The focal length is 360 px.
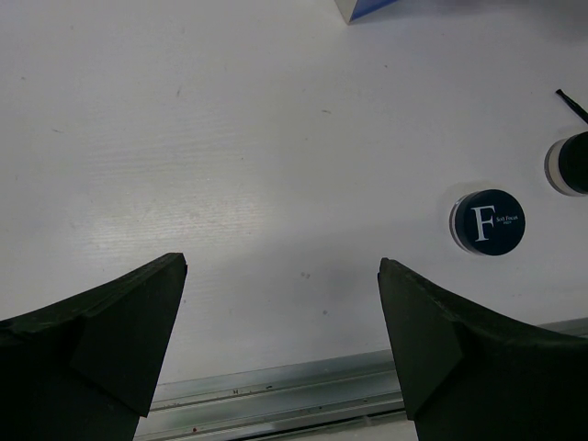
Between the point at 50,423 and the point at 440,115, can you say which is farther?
the point at 440,115

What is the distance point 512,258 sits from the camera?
36.5cm

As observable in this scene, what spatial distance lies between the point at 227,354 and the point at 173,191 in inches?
6.31

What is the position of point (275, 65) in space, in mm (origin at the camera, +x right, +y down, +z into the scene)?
(-18, -154, 349)

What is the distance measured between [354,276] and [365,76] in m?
0.197

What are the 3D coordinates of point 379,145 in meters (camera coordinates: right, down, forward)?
(0.085, -0.077, 0.356)

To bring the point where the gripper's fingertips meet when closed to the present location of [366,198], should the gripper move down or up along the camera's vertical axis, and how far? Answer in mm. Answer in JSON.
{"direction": "up", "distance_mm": 41}

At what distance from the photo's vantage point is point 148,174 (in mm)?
335

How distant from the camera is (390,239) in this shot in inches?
13.95

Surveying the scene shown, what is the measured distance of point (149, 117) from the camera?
337 mm

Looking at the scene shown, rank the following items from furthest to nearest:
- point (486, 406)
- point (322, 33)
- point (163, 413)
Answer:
point (322, 33)
point (163, 413)
point (486, 406)

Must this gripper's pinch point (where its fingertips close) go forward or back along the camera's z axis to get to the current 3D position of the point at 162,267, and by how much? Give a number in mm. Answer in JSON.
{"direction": "back", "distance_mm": 23}

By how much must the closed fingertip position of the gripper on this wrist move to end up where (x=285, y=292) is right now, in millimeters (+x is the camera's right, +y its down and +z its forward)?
(-2, 49, 194)

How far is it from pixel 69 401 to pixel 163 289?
54 millimetres

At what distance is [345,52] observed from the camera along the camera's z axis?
1.169ft

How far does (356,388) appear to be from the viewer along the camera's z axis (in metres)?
0.350

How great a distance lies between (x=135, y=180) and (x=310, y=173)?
0.537ft

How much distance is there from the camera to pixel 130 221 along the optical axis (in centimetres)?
33.2

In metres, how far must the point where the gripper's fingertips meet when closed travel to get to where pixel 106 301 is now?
0.072

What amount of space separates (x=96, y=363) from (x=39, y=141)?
0.324 meters

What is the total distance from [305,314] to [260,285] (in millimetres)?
51

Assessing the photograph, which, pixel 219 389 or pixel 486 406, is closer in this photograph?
pixel 486 406

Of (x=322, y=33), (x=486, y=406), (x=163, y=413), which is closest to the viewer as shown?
(x=486, y=406)

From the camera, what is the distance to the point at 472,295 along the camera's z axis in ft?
1.183

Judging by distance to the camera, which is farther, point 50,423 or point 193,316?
point 193,316

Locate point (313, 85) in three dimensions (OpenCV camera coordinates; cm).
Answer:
(1.9, -13.5, 35.2)

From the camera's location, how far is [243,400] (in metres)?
0.339
